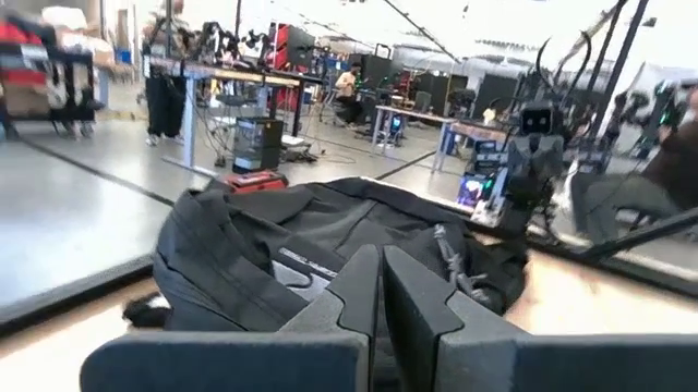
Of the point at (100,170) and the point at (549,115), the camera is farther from the point at (100,170).
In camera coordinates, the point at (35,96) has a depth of 3.24 m.
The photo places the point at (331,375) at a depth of 0.04 m.
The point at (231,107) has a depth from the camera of 4.06 m.
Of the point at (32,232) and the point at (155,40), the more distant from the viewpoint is the point at (155,40).
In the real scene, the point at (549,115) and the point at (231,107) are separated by 4.01 m, point to point.
